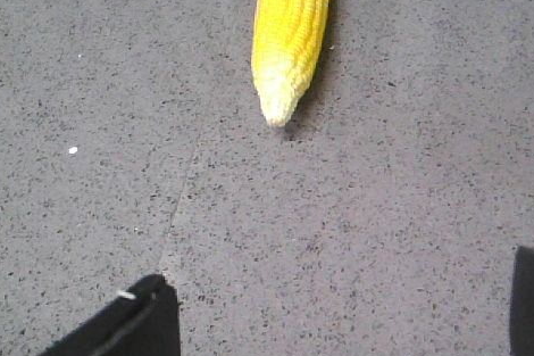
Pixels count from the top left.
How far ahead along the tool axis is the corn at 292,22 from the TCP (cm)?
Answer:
~27.2 centimeters.
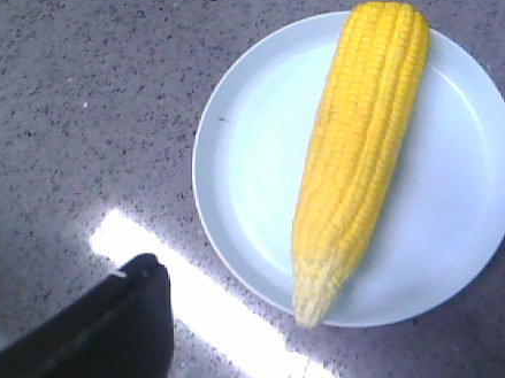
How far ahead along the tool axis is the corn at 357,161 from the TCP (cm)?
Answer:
~17.0 centimeters.
